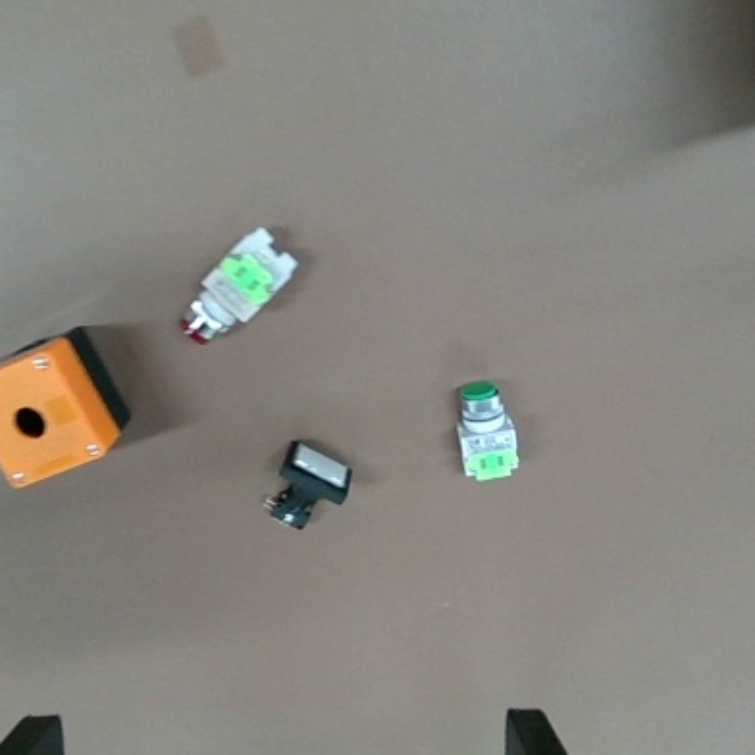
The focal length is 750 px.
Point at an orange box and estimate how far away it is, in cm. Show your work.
Location: (47, 411)
Edge pixels: (16, 355), (74, 466)
Apparent span = sqrt((74 - 16)^2 + (466 - 355)^2) = 125 px
Real span ≈ 7.9 cm
Depth = focal length * real span / apparent span = 750 * 7.9 / 125 = 47.4 cm
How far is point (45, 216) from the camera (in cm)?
48.6
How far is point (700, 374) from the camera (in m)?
0.515
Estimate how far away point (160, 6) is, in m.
0.434
